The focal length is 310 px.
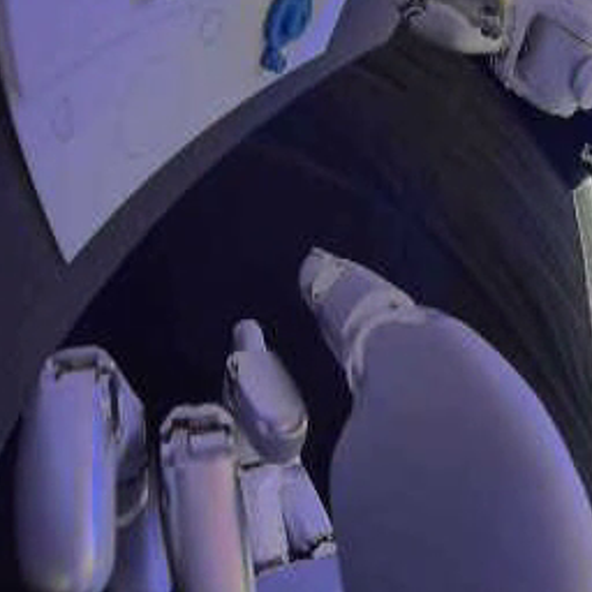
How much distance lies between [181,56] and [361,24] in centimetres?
41.8

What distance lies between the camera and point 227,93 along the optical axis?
27.6cm

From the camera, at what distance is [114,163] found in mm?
193

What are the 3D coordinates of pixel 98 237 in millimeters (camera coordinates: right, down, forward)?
(-157, -43, 227)

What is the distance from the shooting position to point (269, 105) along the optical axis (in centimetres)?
39.4

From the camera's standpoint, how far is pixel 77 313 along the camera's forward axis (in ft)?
0.780

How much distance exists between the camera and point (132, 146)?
0.202 meters

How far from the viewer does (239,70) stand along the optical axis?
0.882 ft

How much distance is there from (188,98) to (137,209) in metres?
0.088

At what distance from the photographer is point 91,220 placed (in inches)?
7.83

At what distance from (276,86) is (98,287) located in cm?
27.9

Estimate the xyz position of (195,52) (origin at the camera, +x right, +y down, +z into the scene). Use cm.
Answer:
(-7.4, -14.1, 20.2)

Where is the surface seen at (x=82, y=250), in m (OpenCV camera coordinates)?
(-0.164, -0.034, 0.215)

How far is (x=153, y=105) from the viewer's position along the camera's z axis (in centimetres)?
19.8

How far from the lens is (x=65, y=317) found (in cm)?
22.5
